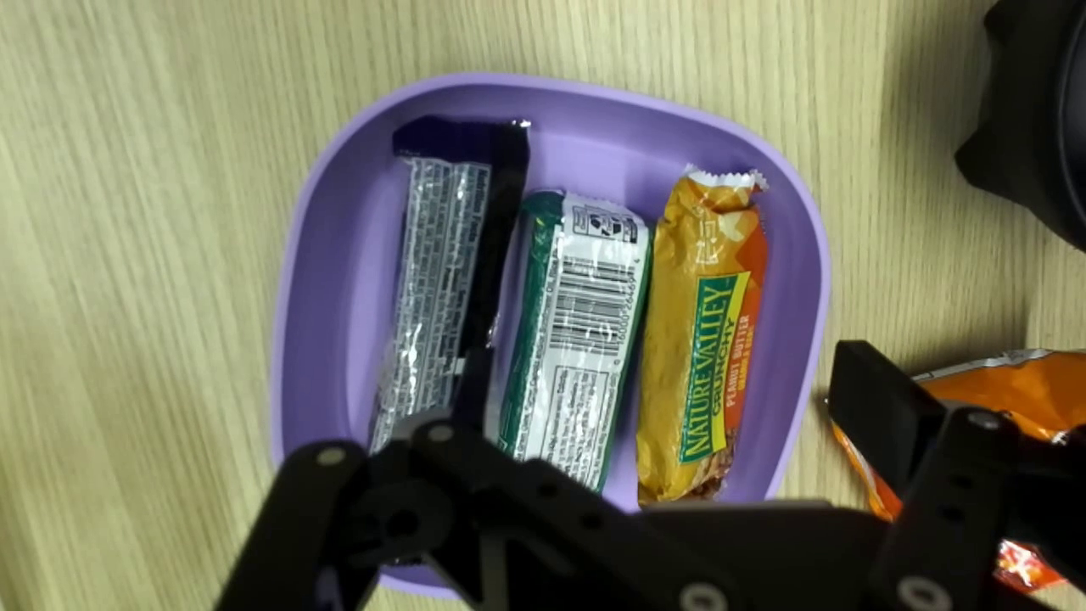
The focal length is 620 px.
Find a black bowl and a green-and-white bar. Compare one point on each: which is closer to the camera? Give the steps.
Black bowl: at (1031, 111), depth ≈ 18.7 cm
Green-and-white bar: at (584, 331), depth ≈ 20.8 cm
Comparison: 18.7 < 20.8
Closer to the camera: black bowl
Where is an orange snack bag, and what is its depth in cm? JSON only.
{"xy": [1009, 386], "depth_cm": 23.3}
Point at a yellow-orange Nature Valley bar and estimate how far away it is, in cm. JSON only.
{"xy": [695, 366], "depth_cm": 20.4}
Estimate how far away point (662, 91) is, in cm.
22.4
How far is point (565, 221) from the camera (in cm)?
20.4
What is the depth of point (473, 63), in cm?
21.3
